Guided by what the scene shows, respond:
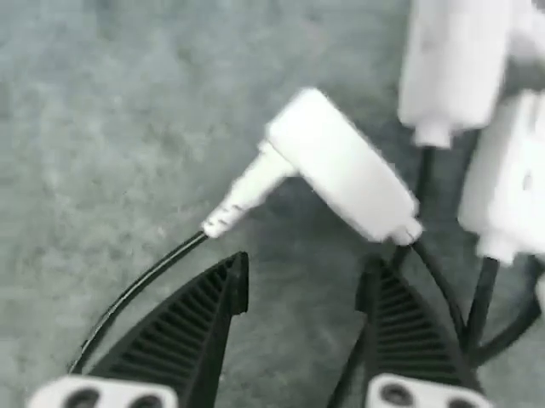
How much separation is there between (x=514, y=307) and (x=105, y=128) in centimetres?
16.8

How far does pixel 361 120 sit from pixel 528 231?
6.6cm

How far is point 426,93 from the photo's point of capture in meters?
0.125

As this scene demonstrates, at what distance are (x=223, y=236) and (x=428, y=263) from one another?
0.073 m

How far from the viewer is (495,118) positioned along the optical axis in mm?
134

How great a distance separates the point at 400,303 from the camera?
10.2 cm

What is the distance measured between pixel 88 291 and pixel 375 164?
10.7cm

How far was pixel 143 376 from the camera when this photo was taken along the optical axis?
0.080 meters

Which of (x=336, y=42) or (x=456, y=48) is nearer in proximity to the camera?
(x=456, y=48)

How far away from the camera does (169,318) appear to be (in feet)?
0.318

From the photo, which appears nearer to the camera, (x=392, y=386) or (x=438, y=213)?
(x=392, y=386)

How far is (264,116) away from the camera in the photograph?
0.139 meters

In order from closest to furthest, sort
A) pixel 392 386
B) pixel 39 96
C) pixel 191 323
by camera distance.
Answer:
pixel 392 386
pixel 191 323
pixel 39 96

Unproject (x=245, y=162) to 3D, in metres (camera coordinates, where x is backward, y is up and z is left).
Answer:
(-0.139, 0.015, 0.013)

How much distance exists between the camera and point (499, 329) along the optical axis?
0.494 ft

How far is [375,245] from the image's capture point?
0.475 ft

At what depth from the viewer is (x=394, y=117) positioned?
143 millimetres

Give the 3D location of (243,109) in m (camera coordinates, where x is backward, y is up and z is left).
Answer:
(-0.139, 0.034, 0.014)

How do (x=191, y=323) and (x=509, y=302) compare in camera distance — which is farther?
(x=509, y=302)

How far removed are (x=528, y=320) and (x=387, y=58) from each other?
108 millimetres

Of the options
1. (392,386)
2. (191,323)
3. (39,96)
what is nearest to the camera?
(392,386)

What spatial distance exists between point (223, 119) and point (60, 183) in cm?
6.1

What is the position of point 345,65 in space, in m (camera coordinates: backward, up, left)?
(-0.141, 0.051, -0.024)
